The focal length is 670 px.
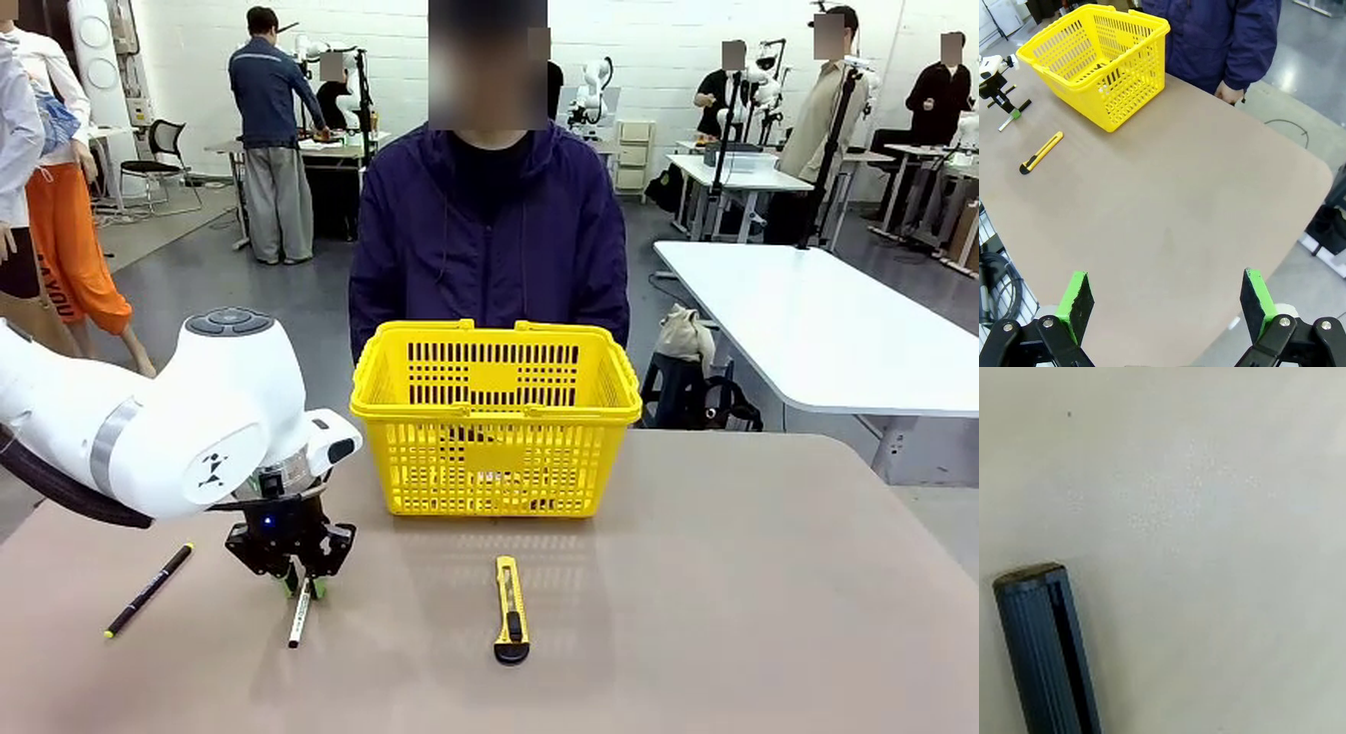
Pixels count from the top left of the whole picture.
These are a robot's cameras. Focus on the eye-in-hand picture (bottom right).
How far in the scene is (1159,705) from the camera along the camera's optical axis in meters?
0.154

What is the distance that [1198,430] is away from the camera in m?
0.146

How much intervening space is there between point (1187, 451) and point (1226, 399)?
0.015 meters

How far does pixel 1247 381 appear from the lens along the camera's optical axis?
0.481ft

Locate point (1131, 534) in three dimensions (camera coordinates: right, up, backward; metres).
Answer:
(-0.007, 0.003, -0.147)

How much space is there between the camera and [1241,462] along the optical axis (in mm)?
149

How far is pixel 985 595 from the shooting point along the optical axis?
5.60 inches

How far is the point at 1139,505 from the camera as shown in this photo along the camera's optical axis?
0.146 metres

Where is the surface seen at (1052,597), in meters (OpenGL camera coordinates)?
(-0.023, -0.010, -0.137)

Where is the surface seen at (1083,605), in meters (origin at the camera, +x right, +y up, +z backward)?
(-0.017, -0.012, -0.147)

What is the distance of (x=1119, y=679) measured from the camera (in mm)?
151

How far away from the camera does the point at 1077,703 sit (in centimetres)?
14.4

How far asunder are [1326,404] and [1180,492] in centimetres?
4.1

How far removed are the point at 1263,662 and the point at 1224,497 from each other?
40mm

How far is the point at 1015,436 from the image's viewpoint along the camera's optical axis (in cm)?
13.9

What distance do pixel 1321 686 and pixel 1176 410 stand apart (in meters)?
0.074

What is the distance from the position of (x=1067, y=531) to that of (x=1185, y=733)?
56mm
